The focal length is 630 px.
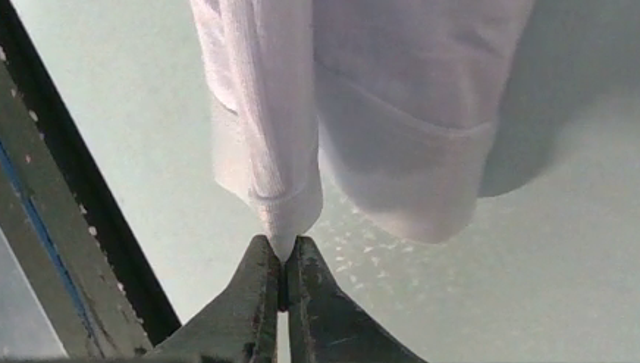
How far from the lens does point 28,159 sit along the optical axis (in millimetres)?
343

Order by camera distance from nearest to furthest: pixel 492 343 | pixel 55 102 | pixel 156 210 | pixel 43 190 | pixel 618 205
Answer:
pixel 618 205
pixel 492 343
pixel 156 210
pixel 55 102
pixel 43 190

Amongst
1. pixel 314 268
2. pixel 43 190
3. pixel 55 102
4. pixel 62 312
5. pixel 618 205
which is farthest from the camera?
pixel 62 312

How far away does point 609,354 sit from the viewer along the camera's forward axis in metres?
0.157

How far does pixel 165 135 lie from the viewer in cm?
24.9

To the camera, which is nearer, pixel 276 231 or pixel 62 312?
pixel 276 231

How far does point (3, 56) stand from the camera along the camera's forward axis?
31.8cm

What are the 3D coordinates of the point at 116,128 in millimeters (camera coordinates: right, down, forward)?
(-89, -23, 271)

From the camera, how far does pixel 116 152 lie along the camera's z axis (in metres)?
0.279

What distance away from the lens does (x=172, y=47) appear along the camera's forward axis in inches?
8.87

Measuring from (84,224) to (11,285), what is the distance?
6.35 inches

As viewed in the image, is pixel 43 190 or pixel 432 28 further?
pixel 43 190

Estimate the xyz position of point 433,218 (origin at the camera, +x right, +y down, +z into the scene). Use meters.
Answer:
(0.026, 0.008, 0.148)

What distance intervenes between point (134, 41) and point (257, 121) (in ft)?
0.428

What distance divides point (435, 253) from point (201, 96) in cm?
10.0

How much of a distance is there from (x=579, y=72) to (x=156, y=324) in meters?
0.252

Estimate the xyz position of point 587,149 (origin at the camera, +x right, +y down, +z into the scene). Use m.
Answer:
(0.059, -0.007, 0.142)

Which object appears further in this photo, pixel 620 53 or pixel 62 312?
pixel 62 312

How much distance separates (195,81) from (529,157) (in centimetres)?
12.1

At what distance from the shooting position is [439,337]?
7.58 inches

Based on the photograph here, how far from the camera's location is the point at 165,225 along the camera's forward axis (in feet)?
0.900

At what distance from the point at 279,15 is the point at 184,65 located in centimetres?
11.3

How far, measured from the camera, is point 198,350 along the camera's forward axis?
0.080 m
